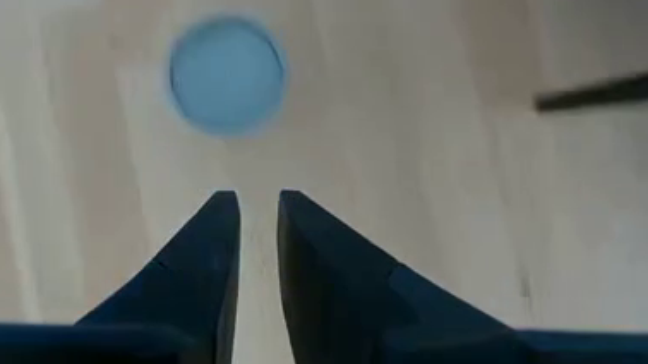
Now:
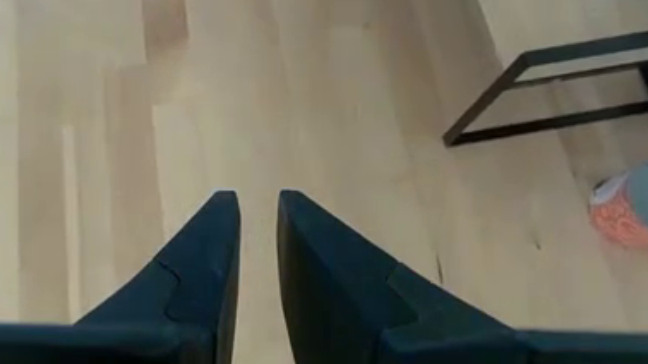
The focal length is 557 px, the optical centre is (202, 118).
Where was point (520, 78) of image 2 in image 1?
out of view
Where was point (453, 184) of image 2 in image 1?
[548, 171]
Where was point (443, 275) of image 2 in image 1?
[530, 296]
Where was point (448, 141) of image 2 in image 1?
[546, 111]
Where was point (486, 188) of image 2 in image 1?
[592, 174]
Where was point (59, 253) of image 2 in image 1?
[7, 292]
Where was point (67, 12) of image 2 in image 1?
out of view
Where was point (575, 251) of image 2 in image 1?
out of view
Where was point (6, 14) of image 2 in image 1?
out of view
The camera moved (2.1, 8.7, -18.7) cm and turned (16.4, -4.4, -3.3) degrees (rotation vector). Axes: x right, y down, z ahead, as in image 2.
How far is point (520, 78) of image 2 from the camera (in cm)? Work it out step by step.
Same point in image 1: out of view, so can't triangulate
Depth ≈ 37.0 cm
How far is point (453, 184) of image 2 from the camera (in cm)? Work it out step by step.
Same point in image 1: (548, 171)
Lens distortion: small
With the camera's turn undone = (548, 171) rotated by (-16.4, 4.4, 3.3) degrees = (633, 374)
Shift in y = 374 − 184 = 190 px
Pixels from centre = 374 − 118 = 256 px
Depth = (focal length × move down − pixels from centre × move ahead) ÷ shift = (557 × 8.7 − 256 × (-18.7)) ÷ 190 = (4845.9 − (-4787.2)) ÷ 190 = 9633.1 ÷ 190 = 50.7 cm
